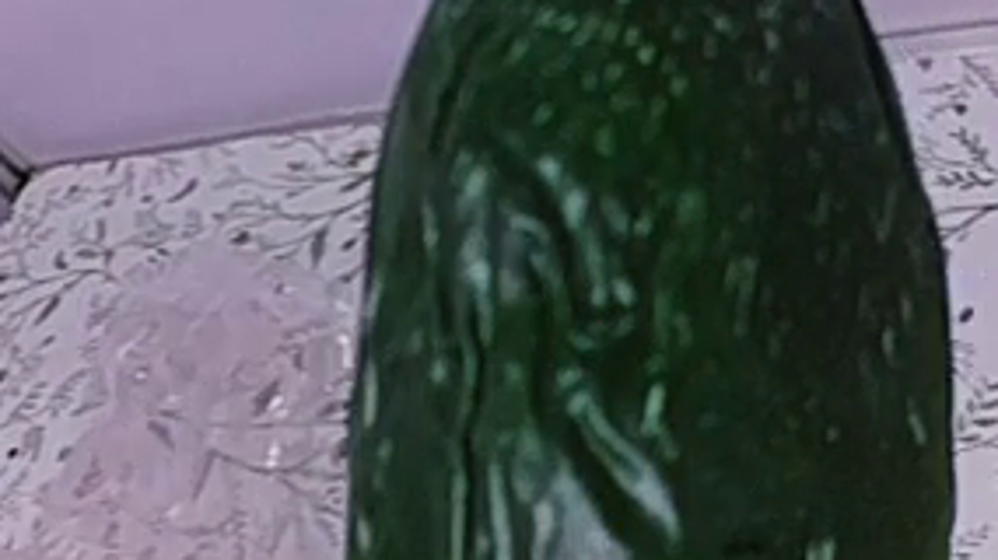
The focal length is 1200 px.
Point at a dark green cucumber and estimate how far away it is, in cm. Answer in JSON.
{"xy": [653, 386], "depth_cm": 6.0}
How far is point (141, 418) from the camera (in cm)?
68.1
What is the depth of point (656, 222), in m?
0.061
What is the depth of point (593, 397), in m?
0.061
